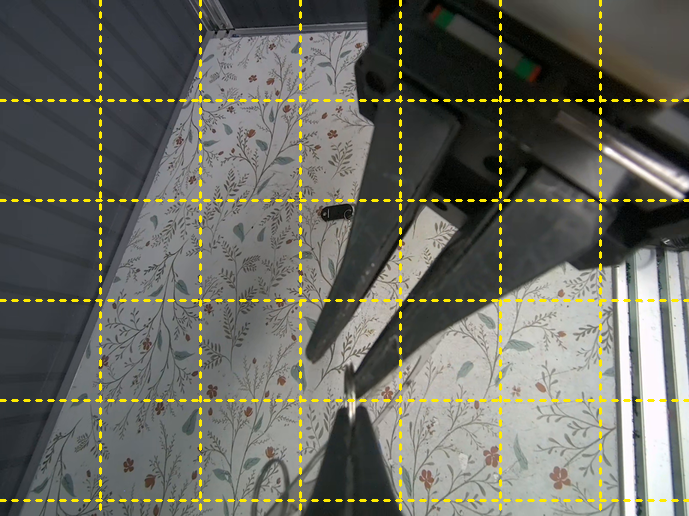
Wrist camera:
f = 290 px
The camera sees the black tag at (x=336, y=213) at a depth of 43cm.
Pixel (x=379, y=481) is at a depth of 6cm.
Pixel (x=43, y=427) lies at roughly 46cm from the camera.
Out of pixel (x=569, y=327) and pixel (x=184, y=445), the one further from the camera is pixel (x=184, y=445).
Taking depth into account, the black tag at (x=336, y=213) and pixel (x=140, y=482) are 42cm apart.
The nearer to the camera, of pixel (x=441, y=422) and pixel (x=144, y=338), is pixel (x=441, y=422).
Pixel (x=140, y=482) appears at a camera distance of 38cm.
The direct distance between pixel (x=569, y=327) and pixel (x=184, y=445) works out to 50cm.
